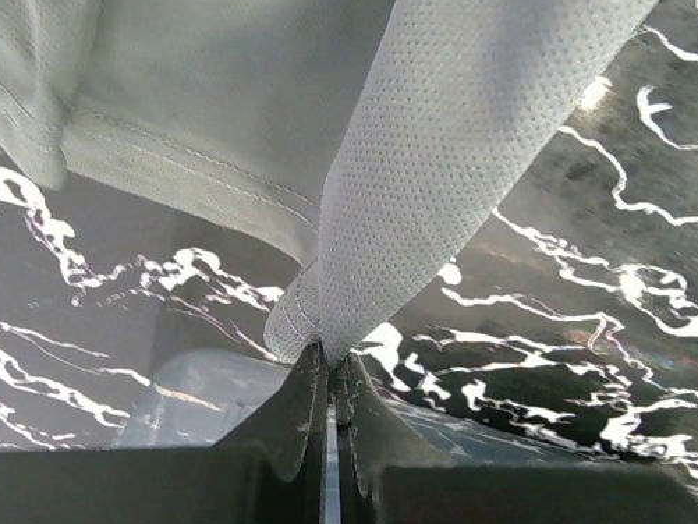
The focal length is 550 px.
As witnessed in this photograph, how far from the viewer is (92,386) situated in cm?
28.0

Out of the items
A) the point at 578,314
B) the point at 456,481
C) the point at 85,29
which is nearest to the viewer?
the point at 456,481

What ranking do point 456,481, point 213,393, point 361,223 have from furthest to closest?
1. point 213,393
2. point 361,223
3. point 456,481

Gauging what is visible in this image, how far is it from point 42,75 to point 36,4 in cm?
2.2

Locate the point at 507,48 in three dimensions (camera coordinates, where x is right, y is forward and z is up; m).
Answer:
(0.033, 0.115, 0.044)

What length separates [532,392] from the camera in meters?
0.252

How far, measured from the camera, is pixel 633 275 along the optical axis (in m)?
0.200

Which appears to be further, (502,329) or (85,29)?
(502,329)

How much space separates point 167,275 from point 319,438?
0.154m

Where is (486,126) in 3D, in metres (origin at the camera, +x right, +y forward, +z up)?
(0.030, 0.119, 0.029)

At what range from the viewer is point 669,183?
173mm

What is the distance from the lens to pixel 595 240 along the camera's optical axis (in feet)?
0.626

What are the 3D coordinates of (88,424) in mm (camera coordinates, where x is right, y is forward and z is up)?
(-151, 306, -94)

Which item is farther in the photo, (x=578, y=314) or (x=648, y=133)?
(x=578, y=314)

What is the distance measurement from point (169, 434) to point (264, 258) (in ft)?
0.458

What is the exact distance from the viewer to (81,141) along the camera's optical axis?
0.181m

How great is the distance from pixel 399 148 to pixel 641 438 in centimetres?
23.1

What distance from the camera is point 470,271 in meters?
0.205

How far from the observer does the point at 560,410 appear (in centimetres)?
26.0

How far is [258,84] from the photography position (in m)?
0.163

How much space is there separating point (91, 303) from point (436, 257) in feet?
0.560

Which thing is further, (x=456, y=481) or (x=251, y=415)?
(x=251, y=415)

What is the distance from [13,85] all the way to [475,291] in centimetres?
17.3
